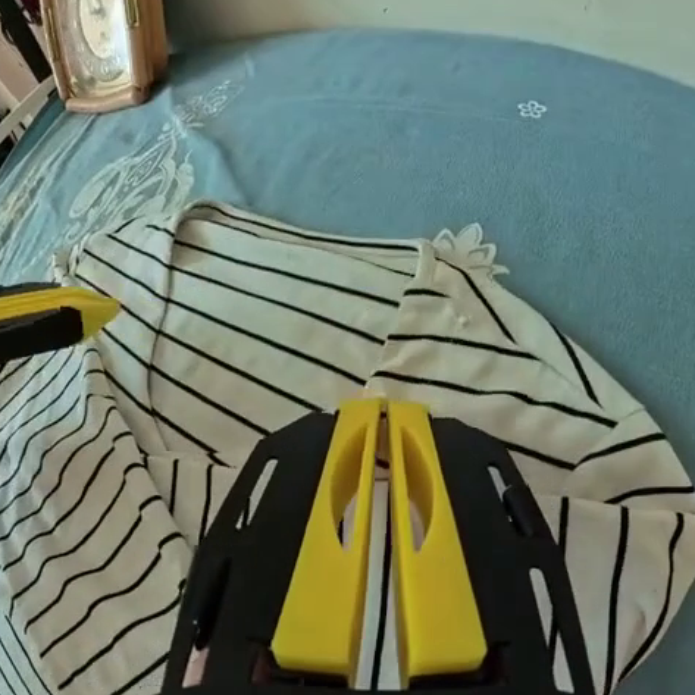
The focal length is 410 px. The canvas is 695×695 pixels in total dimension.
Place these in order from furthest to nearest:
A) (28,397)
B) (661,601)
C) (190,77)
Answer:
(190,77), (28,397), (661,601)

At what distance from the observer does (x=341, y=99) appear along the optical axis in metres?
0.44

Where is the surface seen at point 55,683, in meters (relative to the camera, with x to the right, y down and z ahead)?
(-0.250, 0.256, 0.211)

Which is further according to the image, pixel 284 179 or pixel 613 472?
pixel 284 179

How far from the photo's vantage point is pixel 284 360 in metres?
0.30

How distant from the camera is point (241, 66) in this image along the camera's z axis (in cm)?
59.4

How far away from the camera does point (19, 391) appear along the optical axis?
38.5cm

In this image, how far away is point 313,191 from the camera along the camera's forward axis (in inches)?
14.75

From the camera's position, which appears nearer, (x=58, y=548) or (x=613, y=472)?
(x=613, y=472)

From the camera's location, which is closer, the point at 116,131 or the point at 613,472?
the point at 613,472

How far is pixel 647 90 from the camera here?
32.3cm

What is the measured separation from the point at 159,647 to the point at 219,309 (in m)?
0.26

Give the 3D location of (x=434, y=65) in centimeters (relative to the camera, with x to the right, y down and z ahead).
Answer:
(9.4, -33.9, 42.9)

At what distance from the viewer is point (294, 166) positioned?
0.40 m

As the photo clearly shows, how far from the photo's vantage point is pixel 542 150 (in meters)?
0.32

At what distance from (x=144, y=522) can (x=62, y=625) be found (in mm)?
135

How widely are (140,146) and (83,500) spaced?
0.54 metres

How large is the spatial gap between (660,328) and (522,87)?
11.74 inches

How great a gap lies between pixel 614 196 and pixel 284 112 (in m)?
0.38

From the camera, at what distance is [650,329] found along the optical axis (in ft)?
0.74

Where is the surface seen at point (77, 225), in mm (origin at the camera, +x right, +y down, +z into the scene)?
(-395, -191, 530)

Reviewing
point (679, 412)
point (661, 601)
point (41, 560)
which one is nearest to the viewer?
point (661, 601)

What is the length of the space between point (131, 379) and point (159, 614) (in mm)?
196
